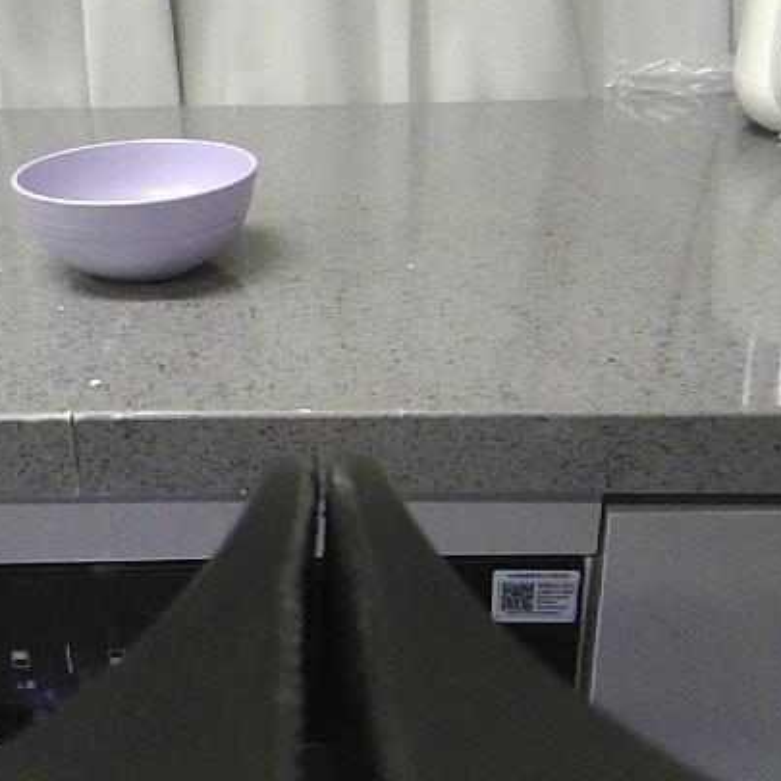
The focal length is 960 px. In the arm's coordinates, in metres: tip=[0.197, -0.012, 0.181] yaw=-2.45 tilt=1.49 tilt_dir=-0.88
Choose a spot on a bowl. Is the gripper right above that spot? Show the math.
Bowl: pixel (143, 211)
Spot straight below the gripper: below the picture
Offset right in the picture ≈ -0.088 m
Offset up in the picture ≈ 0.350 m
Picture right, in the arm's axes = (cos(yaw), sin(yaw)) = (cos(-2.45), sin(-2.45)) = (-0.770, -0.638)
Picture up, in the arm's axes = (-sin(yaw), cos(yaw)) = (0.638, -0.770)
Move = offset right * picture right + offset up * picture up = -0.088 * (-0.770, -0.638) + 0.350 * (0.638, -0.770) = (0.291, -0.213) m
Target = tip + move = (0.197, -0.012) + (0.291, -0.213) = (0.488, -0.225) m
Distance to move = sqrt(0.291^2 + (-0.213)^2) = 0.361 m
Lined up (within 0.02 m)? 0.361 >= 0.02, so no
